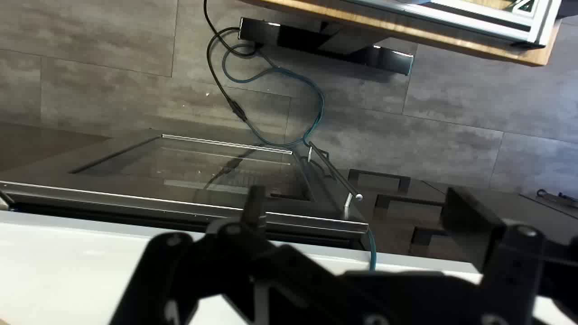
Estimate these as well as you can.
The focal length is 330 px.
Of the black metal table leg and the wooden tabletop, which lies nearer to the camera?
the wooden tabletop
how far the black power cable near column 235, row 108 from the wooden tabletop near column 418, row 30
82.3 centimeters
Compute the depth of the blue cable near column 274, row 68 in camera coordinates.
128.9 centimeters
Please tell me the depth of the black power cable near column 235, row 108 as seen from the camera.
130.4 centimeters
